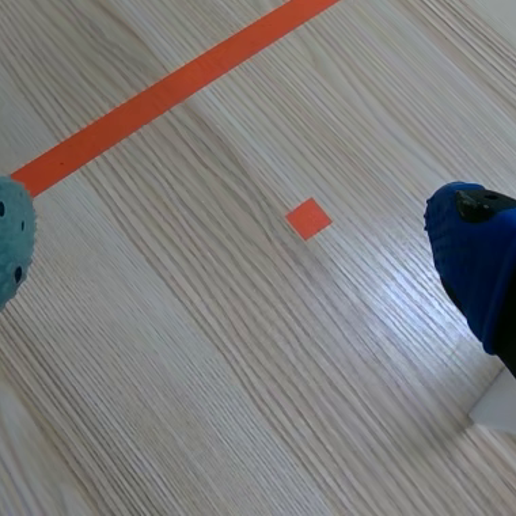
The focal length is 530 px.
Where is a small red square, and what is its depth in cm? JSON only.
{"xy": [306, 217], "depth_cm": 30.8}
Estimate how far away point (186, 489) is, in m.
0.254
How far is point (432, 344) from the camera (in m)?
0.289
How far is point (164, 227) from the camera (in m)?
0.299
